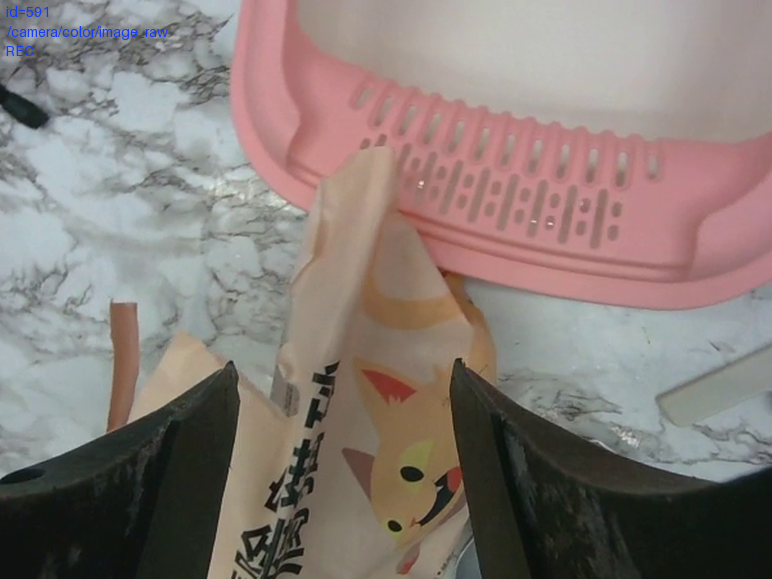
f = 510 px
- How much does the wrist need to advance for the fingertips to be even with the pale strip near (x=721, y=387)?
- Approximately 7.1 cm.
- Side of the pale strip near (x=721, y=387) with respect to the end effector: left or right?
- Right.
